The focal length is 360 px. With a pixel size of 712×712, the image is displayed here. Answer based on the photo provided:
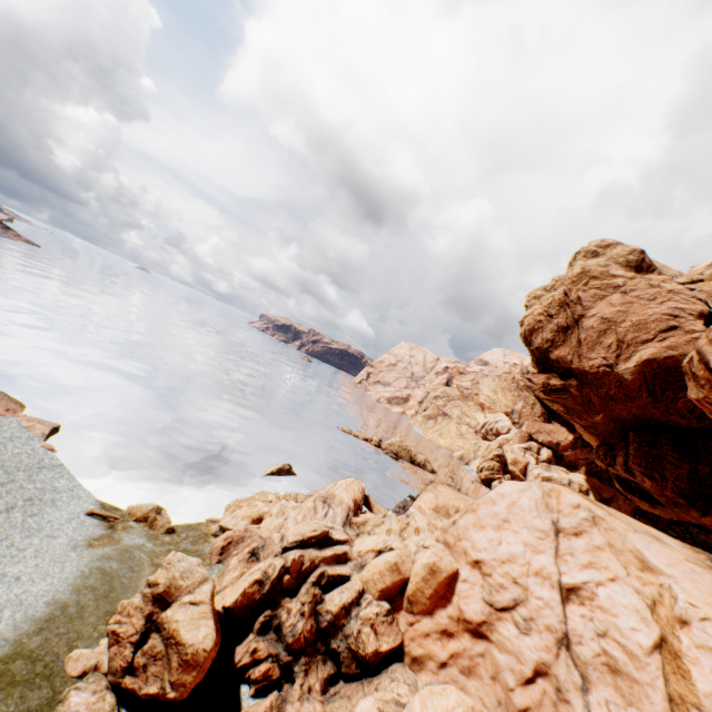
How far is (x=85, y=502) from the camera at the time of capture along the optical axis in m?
17.3

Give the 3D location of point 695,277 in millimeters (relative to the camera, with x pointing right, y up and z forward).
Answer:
(38844, 8964, 40688)

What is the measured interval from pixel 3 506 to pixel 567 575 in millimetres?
20563

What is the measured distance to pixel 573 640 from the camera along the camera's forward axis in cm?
1041

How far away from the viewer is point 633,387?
33531mm

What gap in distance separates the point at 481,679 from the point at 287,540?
25.5 feet

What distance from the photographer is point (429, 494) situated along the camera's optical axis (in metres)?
17.7

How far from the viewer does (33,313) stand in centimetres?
4509

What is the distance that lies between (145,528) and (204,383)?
1315 inches

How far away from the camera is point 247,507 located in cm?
1902

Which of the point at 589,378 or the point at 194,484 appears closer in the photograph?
the point at 194,484

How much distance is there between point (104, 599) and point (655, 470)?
150 ft

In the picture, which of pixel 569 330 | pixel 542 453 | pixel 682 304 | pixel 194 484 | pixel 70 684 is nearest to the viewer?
pixel 70 684

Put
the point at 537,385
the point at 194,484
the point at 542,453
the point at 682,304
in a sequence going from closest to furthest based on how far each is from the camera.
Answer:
the point at 194,484, the point at 682,304, the point at 537,385, the point at 542,453

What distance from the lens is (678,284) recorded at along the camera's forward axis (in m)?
39.8

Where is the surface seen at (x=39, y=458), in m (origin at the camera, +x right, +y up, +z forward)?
(-16.61, -5.40, 18.69)

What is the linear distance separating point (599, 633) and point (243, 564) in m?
12.5

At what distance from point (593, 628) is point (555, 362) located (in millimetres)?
34700

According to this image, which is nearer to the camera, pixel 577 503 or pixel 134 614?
pixel 134 614

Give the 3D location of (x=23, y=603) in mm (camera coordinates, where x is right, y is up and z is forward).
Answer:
(-10101, -7529, 10828)

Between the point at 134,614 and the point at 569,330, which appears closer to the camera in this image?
the point at 134,614

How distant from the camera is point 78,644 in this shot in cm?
1047

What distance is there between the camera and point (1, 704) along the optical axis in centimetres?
849
